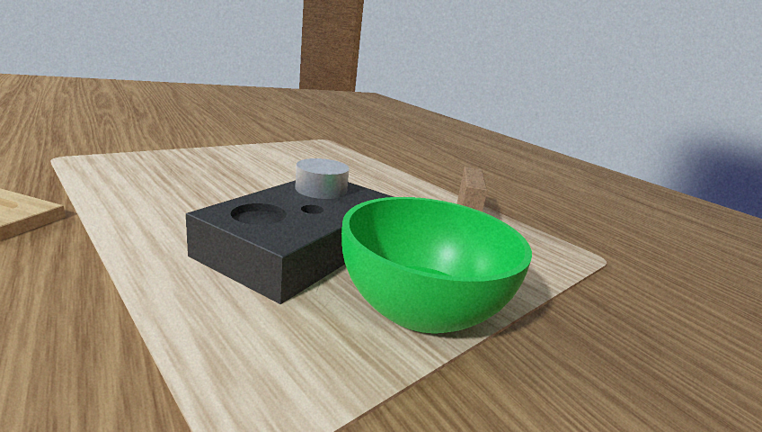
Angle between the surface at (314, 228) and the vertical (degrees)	90
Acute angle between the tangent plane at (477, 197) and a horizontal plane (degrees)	90
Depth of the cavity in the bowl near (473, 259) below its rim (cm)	3.9
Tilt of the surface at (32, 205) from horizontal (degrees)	0
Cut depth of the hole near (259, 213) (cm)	0.5
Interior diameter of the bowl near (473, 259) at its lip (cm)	9.1
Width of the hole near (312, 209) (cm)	1.5
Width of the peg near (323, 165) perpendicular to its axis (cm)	3.7
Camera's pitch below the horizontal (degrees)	23
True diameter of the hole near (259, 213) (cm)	3.2
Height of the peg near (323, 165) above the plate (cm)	1.8
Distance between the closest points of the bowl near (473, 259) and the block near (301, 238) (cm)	1.0
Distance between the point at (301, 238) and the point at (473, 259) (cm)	10.3
